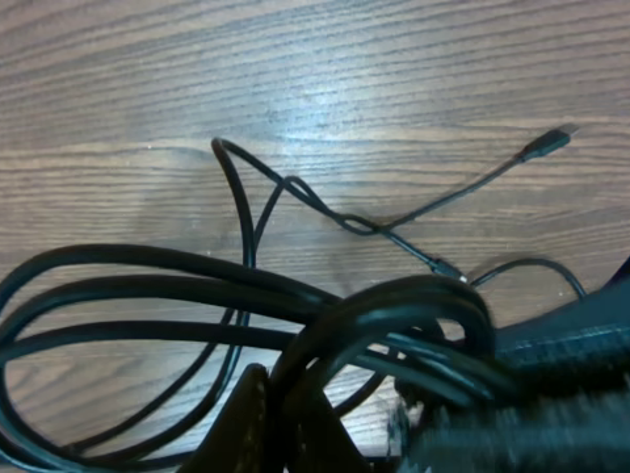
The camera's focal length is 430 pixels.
Q1. Say whether pixel [406, 235] sits closer to the lens than pixel [299, 451] does. Format: JSON
A1. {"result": false}

Q2. Does pixel [255, 398] sit beyond the 6.2 in mark from the camera? Format: JSON
A2. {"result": false}

Q3. Along the viewing direction, how far away is pixel [181, 178]? Use inches. Format: JSON
A3. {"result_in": 12.0}

Q4. camera distance: pixel [613, 109] less than pixel [345, 434]? Format: JSON
A4. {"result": false}

Q5. How far back from the lens is pixel [240, 174]? Use inches. Format: JSON
A5. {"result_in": 12.3}

Q6. From pixel [255, 398], how far is pixel [345, 434]? Use inches. Format: JSON
A6. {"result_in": 0.7}

